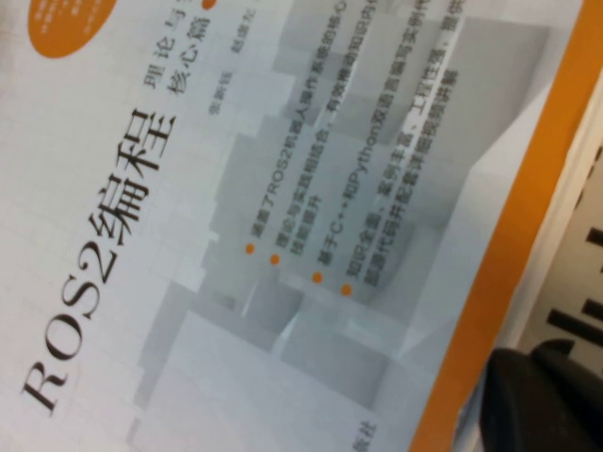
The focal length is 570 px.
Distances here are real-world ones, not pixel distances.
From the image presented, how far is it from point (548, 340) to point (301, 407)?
0.210ft

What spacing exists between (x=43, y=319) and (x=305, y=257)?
9.6 cm

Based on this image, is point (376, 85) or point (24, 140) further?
point (24, 140)

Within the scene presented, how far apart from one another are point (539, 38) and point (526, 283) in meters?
0.061

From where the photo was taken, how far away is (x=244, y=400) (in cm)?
16.0

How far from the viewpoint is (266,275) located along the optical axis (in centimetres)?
16.2

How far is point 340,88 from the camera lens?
0.530 ft

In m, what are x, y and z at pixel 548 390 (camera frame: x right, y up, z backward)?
(0.041, -0.025, -0.095)

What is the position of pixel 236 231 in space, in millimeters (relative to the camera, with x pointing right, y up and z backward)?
(-19, 2, -168)

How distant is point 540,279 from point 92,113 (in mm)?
151

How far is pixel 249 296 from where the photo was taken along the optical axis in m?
0.163

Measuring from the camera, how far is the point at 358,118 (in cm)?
15.8

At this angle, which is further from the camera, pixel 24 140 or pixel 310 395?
pixel 24 140

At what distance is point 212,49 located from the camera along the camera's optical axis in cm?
18.2

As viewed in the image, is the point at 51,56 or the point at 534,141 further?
the point at 51,56

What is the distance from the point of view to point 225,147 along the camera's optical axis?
0.570ft

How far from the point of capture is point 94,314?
185mm

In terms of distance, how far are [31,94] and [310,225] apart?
0.408 feet

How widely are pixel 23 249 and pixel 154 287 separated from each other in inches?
2.28

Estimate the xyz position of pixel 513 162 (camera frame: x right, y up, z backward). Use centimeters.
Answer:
(5.2, 1.9, -14.0)

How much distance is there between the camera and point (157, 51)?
0.626 ft
